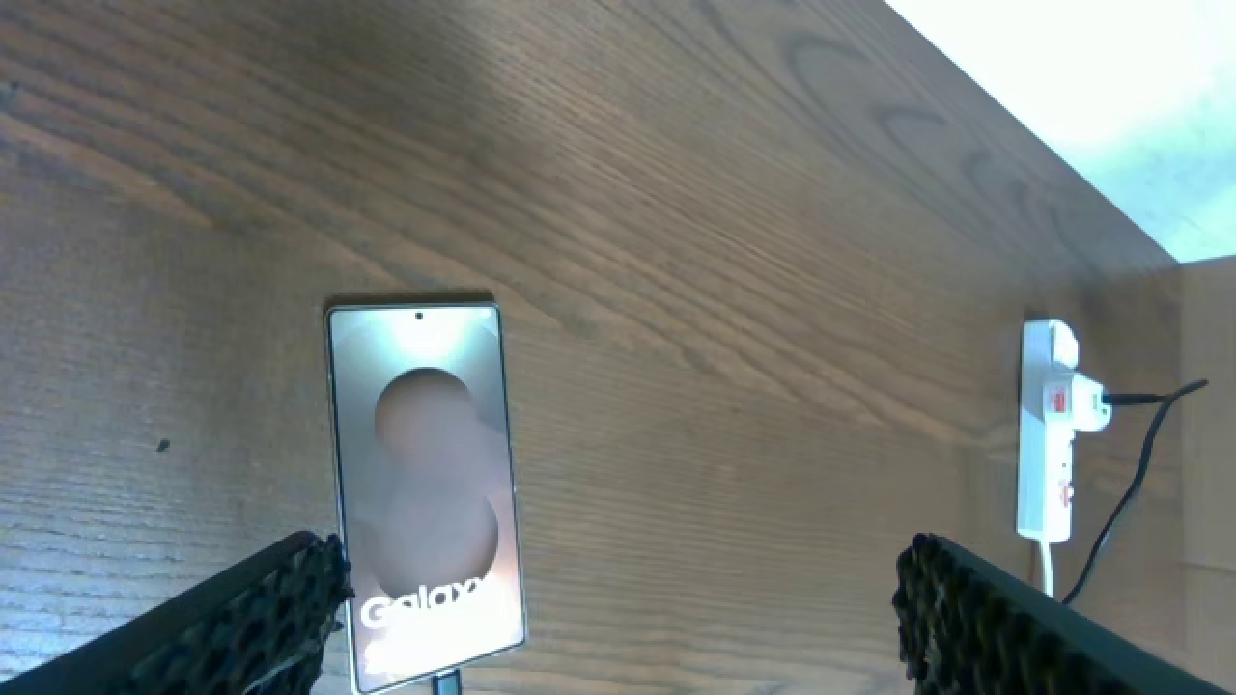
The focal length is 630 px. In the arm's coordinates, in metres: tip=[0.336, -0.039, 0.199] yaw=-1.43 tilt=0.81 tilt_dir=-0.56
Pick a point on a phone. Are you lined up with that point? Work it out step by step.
Phone: pixel (418, 373)
Where the gripper would land if it went straight down: (344, 478)
Offset right in the picture ≈ 0.028 m
Offset up in the picture ≈ 0.046 m
Picture right, in the arm's axes = (cos(yaw), sin(yaw)) = (cos(-1.43), sin(-1.43)) = (0.140, -0.990)
Picture up, in the arm's axes = (-sin(yaw), cos(yaw)) = (0.990, 0.140)
Move = offset right * picture right + offset up * picture up = 0.028 * (0.140, -0.990) + 0.046 * (0.990, 0.140) = (0.049, -0.021) m
Target = tip + move = (0.336, -0.039) + (0.049, -0.021) = (0.385, -0.060) m
Length of the move = sqrt(0.049^2 + (-0.021)^2) = 0.053 m
Lined up (within 0.02 m)? 0.053 >= 0.02, so no
